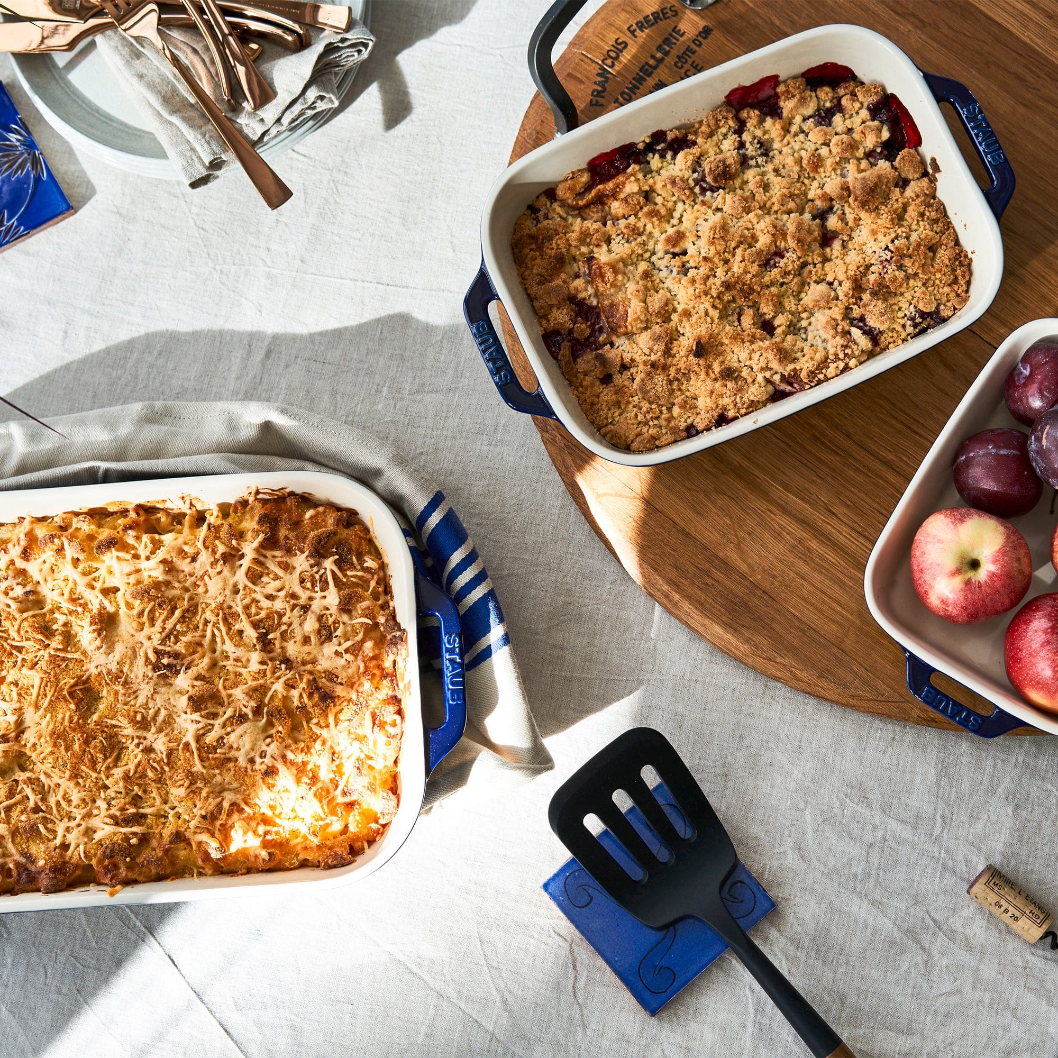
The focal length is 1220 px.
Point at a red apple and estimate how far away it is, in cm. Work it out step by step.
Location: (969, 565)
Edge pixels: (911, 545), (1027, 586)
Apparent span = sqrt((1027 - 911)^2 + (586 - 545)^2) = 123 px
Actual span: about 6.5 cm
Depth = focal length * actual span / apparent span = 1220 * 6.5 / 123 = 64.5 cm
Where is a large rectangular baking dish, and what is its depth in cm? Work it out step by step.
Location: (687, 110)
Edge pixels: (467, 292), (988, 127)
Apparent span = sqrt((988 - 467)^2 + (292 - 127)^2) = 547 px
Actual span: about 29.7 cm
Depth = focal length * actual span / apparent span = 1220 * 29.7 / 547 = 66.2 cm
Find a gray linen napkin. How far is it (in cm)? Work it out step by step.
Location: (260, 126)
Edge pixels: (133, 98), (366, 56)
Apparent span = sqrt((366 - 133)^2 + (98 - 56)^2) = 237 px
Actual span: about 14.9 cm
Depth = focal length * actual span / apparent span = 1220 * 14.9 / 237 = 76.7 cm
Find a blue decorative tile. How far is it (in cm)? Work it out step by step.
Location: (643, 942)
Edge pixels: (544, 890), (749, 928)
Apparent span = sqrt((749 - 544)^2 + (928 - 890)^2) = 208 px
Actual span: about 12.9 cm
Depth = focal length * actual span / apparent span = 1220 * 12.9 / 208 = 75.7 cm
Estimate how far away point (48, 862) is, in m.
0.698
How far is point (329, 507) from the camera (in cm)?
70.6
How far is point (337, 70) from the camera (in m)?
0.787
